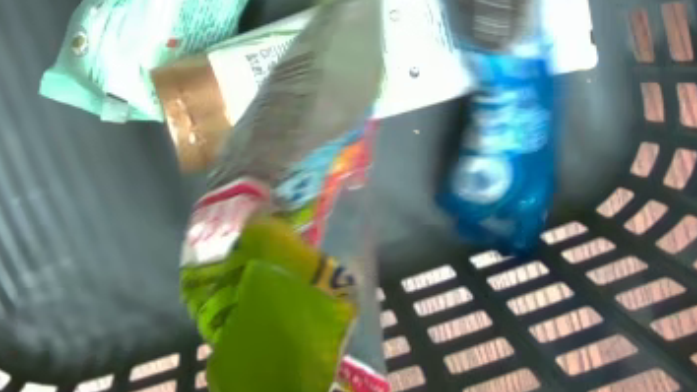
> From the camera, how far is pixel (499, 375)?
It's about 0.25 meters away.
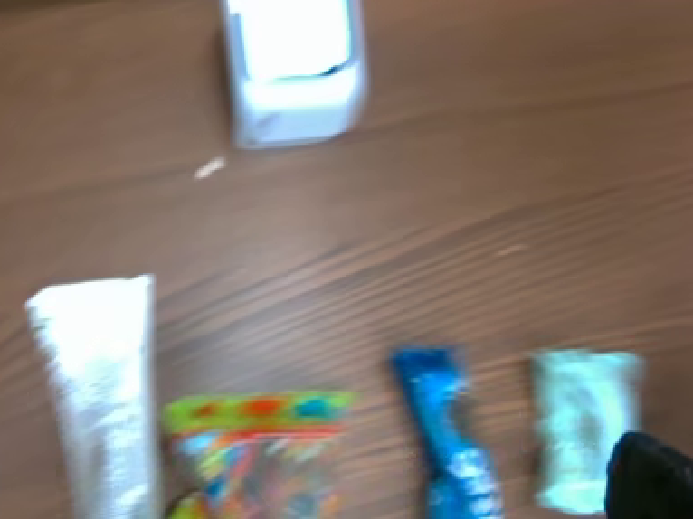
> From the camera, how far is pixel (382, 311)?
It's about 0.47 meters away.
